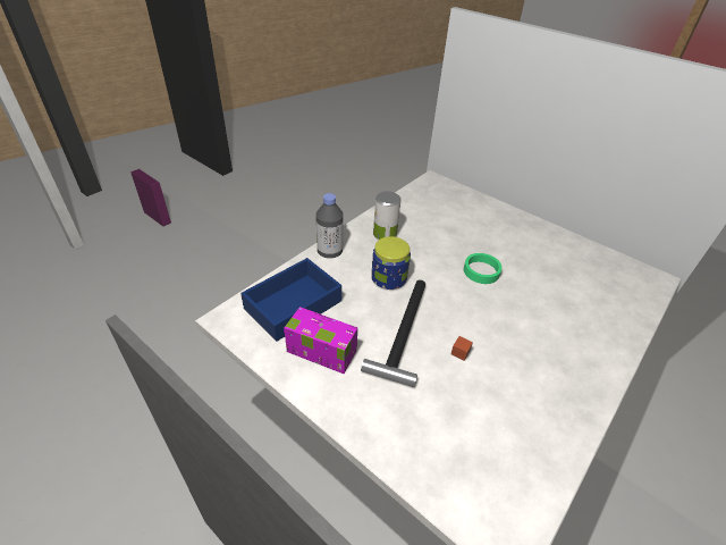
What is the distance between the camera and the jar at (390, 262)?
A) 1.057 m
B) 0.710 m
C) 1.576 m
A
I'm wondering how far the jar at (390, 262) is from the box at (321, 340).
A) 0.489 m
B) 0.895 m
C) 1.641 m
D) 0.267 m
D
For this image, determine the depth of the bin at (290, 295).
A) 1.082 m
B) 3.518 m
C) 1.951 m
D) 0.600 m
A
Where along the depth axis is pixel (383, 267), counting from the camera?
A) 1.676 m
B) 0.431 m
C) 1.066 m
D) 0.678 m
C
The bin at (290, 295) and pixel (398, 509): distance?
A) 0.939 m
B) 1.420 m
A
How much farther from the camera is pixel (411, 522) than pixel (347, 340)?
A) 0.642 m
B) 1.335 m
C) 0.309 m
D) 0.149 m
A
